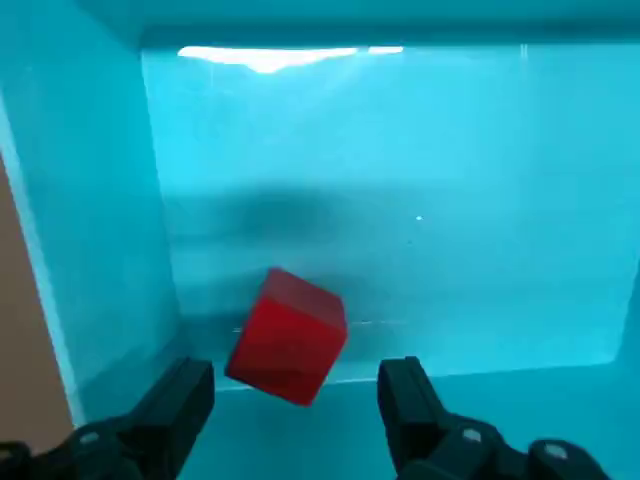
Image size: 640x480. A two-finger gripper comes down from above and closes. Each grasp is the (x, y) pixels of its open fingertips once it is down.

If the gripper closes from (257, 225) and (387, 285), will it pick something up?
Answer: No

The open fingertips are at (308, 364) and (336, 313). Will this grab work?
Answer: No

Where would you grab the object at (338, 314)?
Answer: [[218, 292], [357, 342]]

